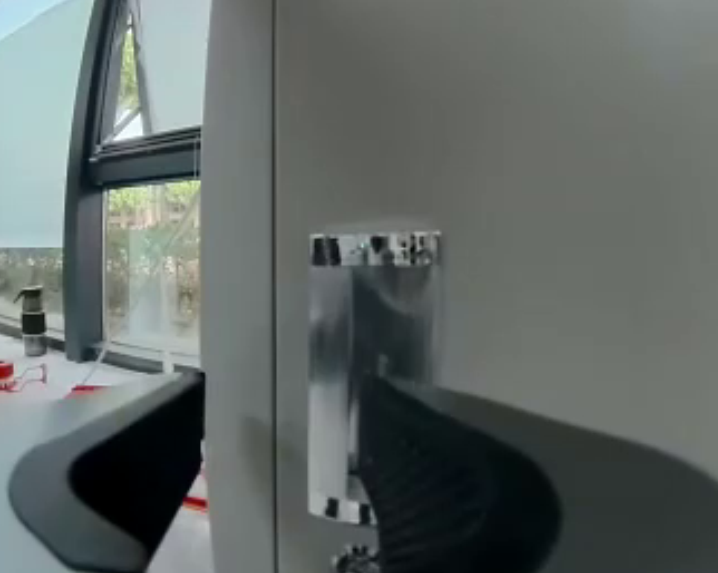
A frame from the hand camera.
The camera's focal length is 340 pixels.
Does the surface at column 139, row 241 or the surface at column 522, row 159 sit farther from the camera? the surface at column 139, row 241
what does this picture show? a gripper's dark fingers are in front of a grey cabinet-like door with a shiny metal handle plate, with windows off to the left.
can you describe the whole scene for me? a plain grey door or panel with a shiny chrome handle plate fills most of the view, and two dark gripper fingers reach in from the bottom. on the left there's a white surface with some red items and a black and grey bottle-like object on it. behind that are dark-framed windows with greenery outside.
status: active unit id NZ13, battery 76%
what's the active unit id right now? it's NZ13
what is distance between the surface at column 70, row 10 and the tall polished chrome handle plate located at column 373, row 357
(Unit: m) 1.932m
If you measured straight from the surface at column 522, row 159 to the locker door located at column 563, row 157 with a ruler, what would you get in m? 0.014m
